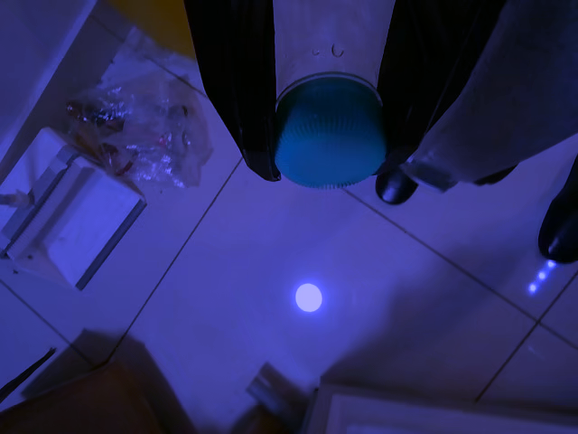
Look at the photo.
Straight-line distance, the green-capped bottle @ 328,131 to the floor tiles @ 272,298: 57.9 centimeters.
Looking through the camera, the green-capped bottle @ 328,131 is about 8.0 centimeters away.
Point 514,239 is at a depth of 57.5 centimeters.
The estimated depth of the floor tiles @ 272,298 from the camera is 63.7 centimeters.
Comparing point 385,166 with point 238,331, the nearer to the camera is point 385,166.
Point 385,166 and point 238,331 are 60.4 centimeters apart.
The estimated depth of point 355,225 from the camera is 61.5 centimeters.
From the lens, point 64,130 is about 67.2 centimeters away.
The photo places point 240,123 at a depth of 7.7 centimeters.
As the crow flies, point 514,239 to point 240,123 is 62.5 centimeters.
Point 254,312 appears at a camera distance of 64.2 centimeters.
